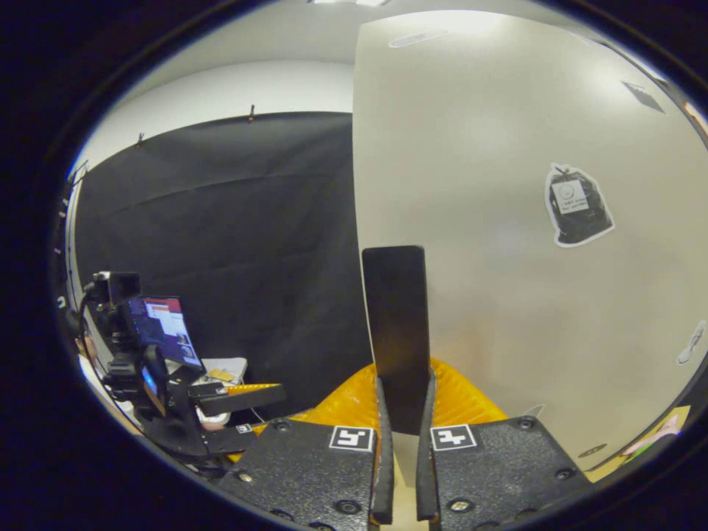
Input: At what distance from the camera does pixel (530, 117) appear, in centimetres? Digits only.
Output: 9.7
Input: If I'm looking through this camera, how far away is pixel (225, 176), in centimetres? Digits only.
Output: 102.2
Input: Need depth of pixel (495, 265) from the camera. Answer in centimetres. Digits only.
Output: 13.1
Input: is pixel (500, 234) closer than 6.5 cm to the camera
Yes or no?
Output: no
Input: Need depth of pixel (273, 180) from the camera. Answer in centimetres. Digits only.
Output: 111.6
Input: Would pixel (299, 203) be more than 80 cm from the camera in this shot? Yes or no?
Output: yes
